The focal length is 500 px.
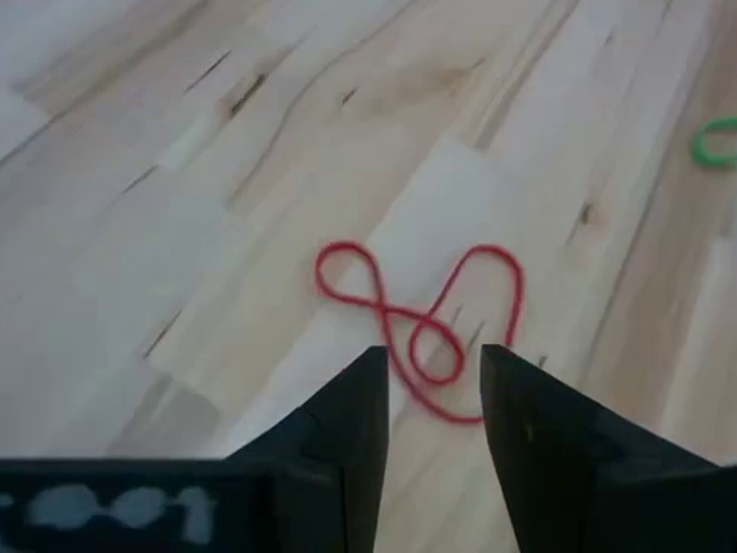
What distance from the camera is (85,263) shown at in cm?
17.9

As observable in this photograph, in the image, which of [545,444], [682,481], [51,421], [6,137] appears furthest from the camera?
[6,137]

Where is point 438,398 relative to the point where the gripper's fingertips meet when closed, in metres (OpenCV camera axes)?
(0.009, 0.023, 0.065)

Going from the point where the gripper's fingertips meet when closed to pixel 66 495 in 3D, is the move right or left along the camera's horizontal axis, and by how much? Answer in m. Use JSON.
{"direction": "left", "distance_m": 0.037}

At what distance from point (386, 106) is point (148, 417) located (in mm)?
157

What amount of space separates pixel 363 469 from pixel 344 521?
1.2 centimetres

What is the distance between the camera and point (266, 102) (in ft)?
0.711

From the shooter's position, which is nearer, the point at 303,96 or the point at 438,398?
the point at 438,398

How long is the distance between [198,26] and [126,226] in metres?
0.104

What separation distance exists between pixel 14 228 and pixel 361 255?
12.3 cm

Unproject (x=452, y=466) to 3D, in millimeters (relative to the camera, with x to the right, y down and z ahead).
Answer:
(28, 64, 165)

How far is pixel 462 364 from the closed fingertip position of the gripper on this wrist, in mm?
75

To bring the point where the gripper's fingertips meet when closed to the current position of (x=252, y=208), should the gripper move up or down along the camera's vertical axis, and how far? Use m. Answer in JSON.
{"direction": "up", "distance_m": 0.047}

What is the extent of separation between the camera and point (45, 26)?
8.62 inches

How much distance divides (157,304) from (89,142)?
7.5 centimetres

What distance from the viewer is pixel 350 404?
7.6 centimetres

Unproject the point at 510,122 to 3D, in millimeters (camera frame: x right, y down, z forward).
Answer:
(66, -72, 229)

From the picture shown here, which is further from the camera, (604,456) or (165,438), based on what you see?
(165,438)

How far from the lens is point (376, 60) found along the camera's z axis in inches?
9.23

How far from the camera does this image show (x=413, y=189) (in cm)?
20.8

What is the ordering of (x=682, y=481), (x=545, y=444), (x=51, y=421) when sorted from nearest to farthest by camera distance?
(x=682, y=481) < (x=545, y=444) < (x=51, y=421)

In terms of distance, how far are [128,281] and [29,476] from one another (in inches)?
6.12

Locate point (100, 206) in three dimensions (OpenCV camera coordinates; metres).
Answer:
(-0.099, -0.026, 0.189)

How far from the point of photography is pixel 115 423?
160 millimetres

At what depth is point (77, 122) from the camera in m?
0.202

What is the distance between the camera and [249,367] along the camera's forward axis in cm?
17.1

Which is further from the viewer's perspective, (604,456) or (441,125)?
(441,125)
